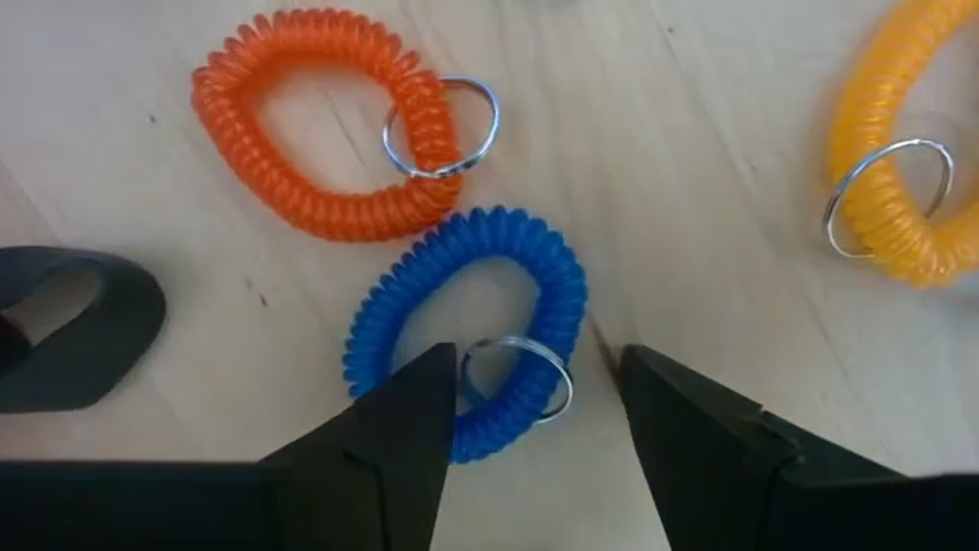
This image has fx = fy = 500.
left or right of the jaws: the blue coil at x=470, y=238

left

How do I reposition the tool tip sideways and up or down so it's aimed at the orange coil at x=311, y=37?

4.6 cm left; 6.7 cm up

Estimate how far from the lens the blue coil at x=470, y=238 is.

10.0 cm

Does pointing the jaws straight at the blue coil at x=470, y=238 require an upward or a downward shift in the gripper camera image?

up

